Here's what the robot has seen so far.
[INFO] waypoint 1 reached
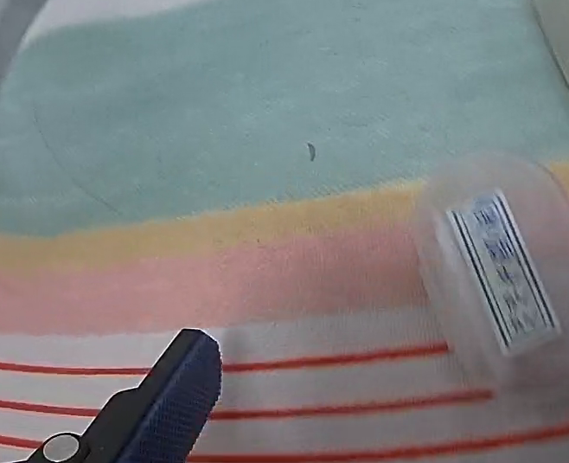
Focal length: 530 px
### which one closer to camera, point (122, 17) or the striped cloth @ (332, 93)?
striped cloth @ (332, 93)

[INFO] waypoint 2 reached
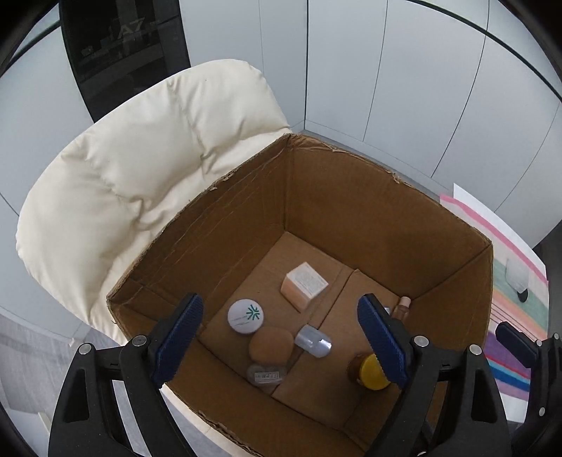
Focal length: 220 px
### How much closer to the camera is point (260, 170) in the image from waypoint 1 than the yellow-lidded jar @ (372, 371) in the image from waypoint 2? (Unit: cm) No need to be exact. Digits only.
7

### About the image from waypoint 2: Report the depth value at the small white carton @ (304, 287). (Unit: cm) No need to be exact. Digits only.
30

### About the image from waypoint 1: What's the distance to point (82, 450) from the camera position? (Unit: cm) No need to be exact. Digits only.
8

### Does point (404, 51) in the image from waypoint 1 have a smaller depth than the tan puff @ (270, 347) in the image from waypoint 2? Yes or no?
Yes

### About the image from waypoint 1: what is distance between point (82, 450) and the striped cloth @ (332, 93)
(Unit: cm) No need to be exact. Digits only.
12

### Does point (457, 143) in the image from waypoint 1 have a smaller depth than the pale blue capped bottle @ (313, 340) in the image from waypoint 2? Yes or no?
Yes

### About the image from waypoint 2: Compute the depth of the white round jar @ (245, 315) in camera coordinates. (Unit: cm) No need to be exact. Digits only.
32

